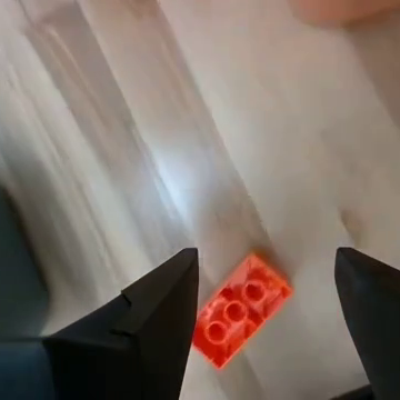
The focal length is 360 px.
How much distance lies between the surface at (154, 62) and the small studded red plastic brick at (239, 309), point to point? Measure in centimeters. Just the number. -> 15.4
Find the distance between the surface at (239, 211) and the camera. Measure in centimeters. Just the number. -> 21.9
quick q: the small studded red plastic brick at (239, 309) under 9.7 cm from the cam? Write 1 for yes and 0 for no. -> 0
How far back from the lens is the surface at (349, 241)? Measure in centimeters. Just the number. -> 20.8
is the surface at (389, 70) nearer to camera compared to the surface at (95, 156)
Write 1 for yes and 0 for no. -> 1
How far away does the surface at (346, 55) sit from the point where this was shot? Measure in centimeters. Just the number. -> 20.1
